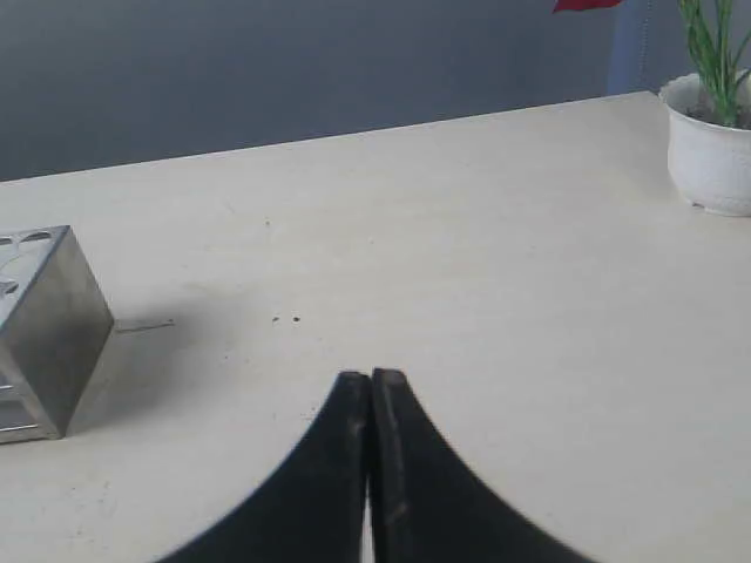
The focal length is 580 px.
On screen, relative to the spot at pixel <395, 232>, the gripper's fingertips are lower.
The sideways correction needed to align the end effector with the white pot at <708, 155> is 26.6 centimeters right.
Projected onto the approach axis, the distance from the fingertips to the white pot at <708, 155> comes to 35.1 centimeters.
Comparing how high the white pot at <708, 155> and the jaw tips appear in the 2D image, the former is higher.
